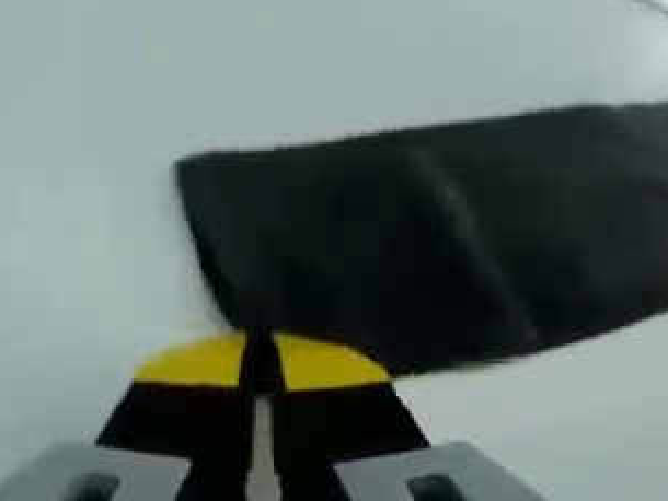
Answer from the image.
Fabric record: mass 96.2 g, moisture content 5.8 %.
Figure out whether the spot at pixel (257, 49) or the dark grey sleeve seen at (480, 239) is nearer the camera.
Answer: dark grey sleeve seen at (480, 239)
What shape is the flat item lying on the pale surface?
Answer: It is roughly a rectangular strip.
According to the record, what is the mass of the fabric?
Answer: The fabric's mass is 96.2 g.
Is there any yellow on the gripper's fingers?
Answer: Yes, there is yellow on the gripper's fingertips.
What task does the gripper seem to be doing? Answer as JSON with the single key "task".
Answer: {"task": "grasping or handling a piece of fabric"}
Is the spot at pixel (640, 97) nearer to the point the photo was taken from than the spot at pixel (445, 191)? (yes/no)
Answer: No.
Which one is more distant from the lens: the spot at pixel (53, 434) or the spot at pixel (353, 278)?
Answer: spot at pixel (353, 278)
